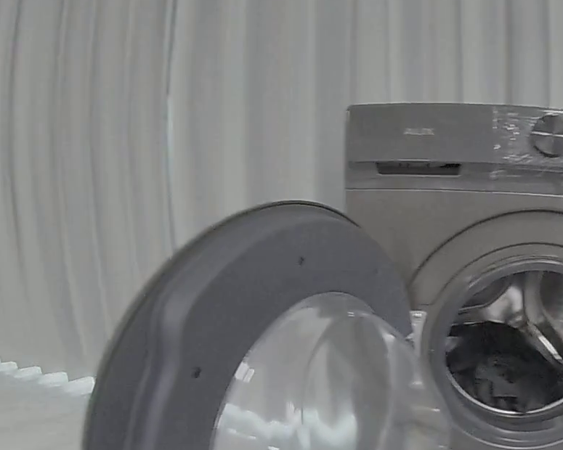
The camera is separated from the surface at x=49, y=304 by 152.0 centimetres.
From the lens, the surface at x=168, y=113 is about 119.3 centimetres away.
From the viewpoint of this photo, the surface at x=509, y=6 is 88.1 centimetres away.
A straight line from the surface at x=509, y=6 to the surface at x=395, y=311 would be 97.5 centimetres long.
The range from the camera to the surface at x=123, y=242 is 131.0 centimetres.
